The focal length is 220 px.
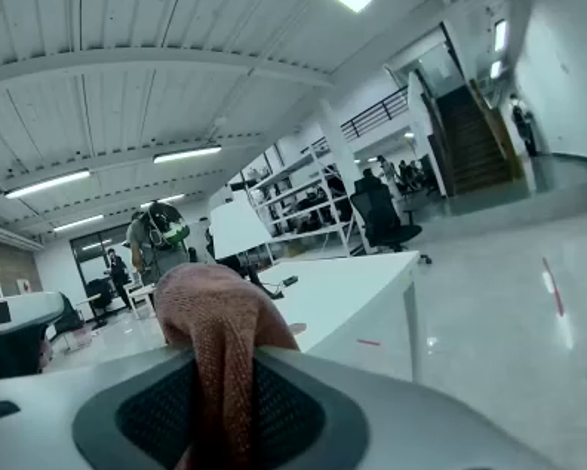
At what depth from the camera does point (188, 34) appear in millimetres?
1494

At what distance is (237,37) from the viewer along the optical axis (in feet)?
5.956

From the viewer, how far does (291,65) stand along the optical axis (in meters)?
2.641

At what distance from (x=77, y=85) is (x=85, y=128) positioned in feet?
2.527

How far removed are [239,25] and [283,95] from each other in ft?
5.848

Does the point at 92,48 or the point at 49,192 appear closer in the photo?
the point at 92,48

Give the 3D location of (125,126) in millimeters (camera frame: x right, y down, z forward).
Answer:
(-2141, -1497, 2237)

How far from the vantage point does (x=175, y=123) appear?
2817 millimetres

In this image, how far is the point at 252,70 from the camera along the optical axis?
7.156 ft

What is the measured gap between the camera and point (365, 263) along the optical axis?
2.843ft

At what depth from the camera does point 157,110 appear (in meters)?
2.313

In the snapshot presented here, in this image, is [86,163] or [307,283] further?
[86,163]

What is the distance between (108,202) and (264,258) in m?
3.901

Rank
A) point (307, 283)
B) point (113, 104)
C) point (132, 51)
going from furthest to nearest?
1. point (113, 104)
2. point (132, 51)
3. point (307, 283)

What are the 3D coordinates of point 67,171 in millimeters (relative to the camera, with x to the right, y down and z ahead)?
(-3209, -983, 2117)

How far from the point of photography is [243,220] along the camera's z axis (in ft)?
2.430

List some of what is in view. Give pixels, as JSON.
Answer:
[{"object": "reddish-brown cloth", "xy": [217, 301]}]

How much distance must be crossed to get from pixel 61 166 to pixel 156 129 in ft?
5.234
